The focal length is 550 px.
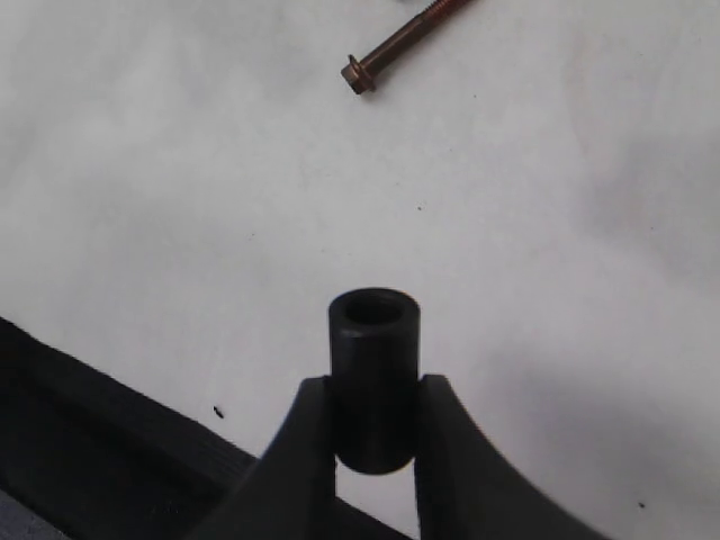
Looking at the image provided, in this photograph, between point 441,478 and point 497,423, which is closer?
point 441,478

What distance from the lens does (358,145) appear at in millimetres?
269

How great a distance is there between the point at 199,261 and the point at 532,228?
175 millimetres

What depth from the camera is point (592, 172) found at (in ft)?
0.78

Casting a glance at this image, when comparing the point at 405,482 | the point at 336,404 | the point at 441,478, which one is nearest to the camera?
the point at 441,478

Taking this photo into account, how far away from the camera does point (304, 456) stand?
0.09 m

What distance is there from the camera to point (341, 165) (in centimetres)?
27.3

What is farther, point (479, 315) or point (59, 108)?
point (59, 108)

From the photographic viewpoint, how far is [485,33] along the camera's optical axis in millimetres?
245

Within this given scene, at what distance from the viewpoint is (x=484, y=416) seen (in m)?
0.26

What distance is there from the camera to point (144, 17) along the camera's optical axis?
0.982ft

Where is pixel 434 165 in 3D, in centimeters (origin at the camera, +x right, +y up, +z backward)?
(3.1, 3.7, -25.8)

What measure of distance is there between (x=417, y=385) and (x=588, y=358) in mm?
164

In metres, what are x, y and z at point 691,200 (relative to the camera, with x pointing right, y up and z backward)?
(0.132, 0.018, -0.227)

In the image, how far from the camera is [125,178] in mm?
314

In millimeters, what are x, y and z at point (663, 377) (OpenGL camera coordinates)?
(125, -56, -237)

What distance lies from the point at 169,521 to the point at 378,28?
0.969 feet

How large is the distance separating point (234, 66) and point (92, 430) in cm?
23.1

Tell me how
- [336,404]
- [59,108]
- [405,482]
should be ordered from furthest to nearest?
[59,108] → [405,482] → [336,404]

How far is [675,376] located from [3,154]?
1.255 ft

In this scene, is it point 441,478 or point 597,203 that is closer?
point 441,478

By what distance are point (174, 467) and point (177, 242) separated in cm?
13.0

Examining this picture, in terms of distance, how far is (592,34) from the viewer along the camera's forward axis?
0.762 ft
